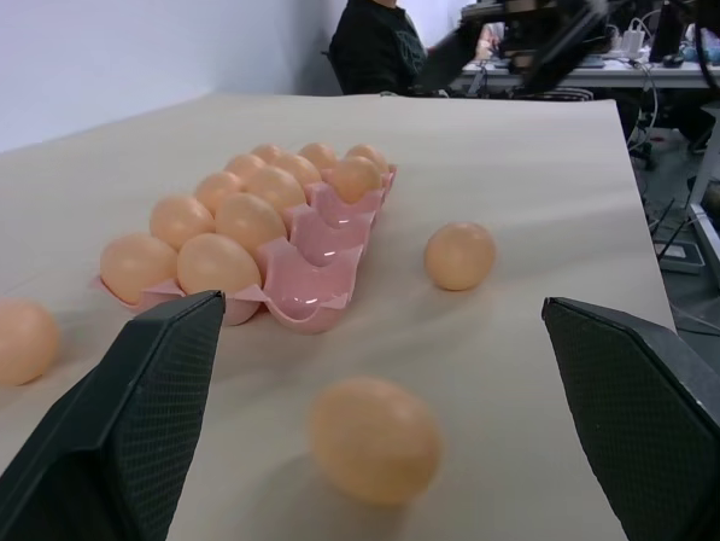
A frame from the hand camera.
<question>For this image, is the camera closer to the carton seen at [316, 249] or not, when compared with the spot at [130, 271]? Write 1 for yes and 0 for no.</question>
<answer>0</answer>
<question>In terms of distance to the camera, which is greater: the spot at [455, 249] or the spot at [181, 338]?</question>
<answer>The spot at [455, 249]</answer>
<question>What's the camera depth reading for the spot at [385, 461]?</question>
<answer>About 14.2 centimetres</answer>
<question>How far apart, point to point, are the carton seen at [316, 249] and the spot at [3, 372]?</question>
<answer>About 16.1 centimetres</answer>
<question>Is the spot at [3, 372] nearer to the point the photo was taken from than the spot at [300, 232]? Write 1 for yes and 0 for no.</question>
<answer>1</answer>
<question>What's the depth of the spot at [631, 515] in this frame?</question>
<answer>About 7.2 centimetres</answer>
